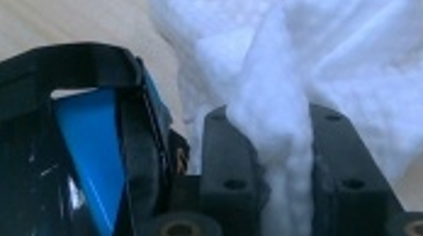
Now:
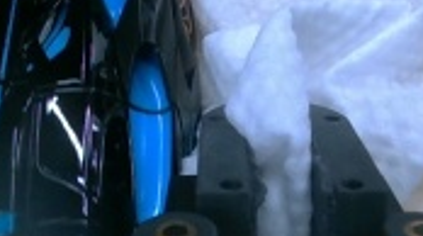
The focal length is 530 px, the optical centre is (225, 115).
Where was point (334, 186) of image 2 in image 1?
on the gripper
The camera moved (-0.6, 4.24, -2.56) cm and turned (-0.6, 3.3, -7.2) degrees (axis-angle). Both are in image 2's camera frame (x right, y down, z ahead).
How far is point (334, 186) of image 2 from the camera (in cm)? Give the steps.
In image 1: it moves with the camera, so can't triangulate
Depth by eye: about 7.0 cm
